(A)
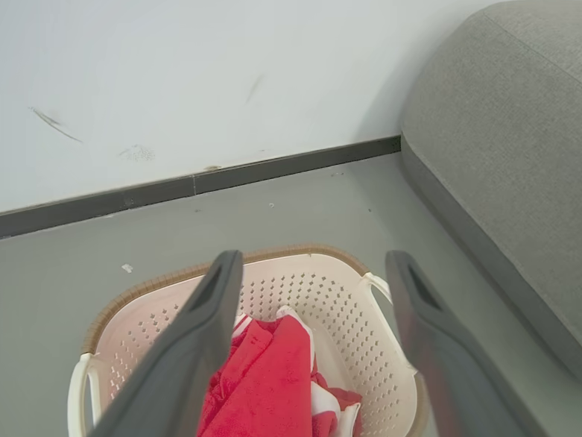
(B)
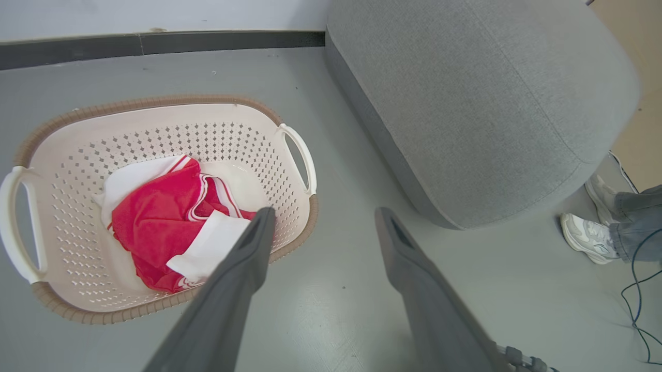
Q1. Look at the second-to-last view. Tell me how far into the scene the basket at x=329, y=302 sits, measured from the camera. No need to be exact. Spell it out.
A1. forty-seven centimetres

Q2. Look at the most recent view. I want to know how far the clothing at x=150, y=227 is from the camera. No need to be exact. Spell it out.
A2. thirty-three centimetres

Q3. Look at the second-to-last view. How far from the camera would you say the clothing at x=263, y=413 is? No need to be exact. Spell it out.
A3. thirty-four centimetres

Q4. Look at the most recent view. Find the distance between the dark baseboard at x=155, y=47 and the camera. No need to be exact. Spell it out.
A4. forty-eight centimetres

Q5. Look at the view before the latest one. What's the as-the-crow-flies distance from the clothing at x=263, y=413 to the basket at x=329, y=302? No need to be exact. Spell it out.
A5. seventeen centimetres

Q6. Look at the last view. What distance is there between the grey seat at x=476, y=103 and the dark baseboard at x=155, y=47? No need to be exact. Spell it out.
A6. fifty-eight centimetres

